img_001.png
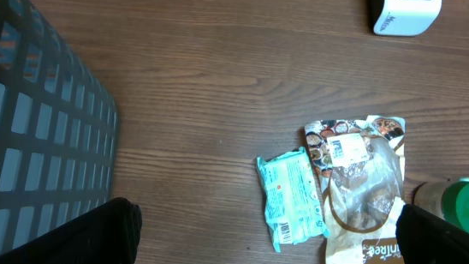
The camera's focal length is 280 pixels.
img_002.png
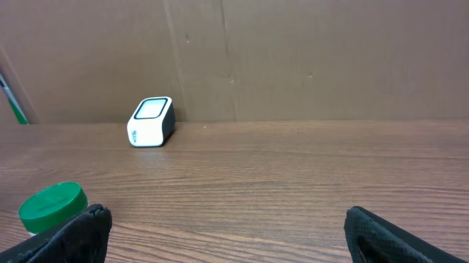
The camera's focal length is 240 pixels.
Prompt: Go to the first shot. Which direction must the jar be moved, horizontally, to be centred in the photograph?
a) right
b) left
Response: b

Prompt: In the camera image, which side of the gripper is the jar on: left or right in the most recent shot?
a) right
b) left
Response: b

